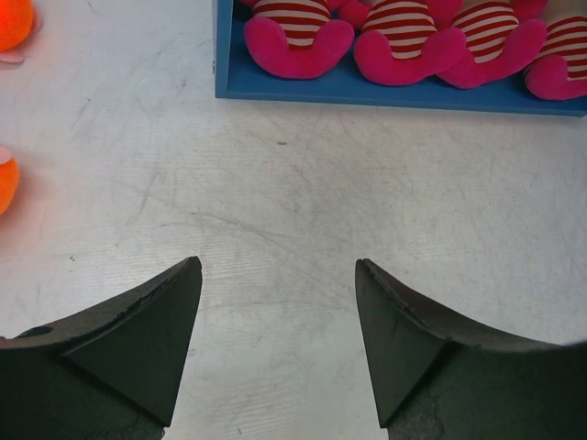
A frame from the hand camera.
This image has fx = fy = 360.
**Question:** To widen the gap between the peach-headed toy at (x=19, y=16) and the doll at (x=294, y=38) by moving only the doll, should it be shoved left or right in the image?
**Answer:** right

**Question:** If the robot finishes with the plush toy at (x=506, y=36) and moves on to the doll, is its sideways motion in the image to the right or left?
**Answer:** left

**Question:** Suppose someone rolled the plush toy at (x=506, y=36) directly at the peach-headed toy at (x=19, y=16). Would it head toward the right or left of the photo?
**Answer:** left

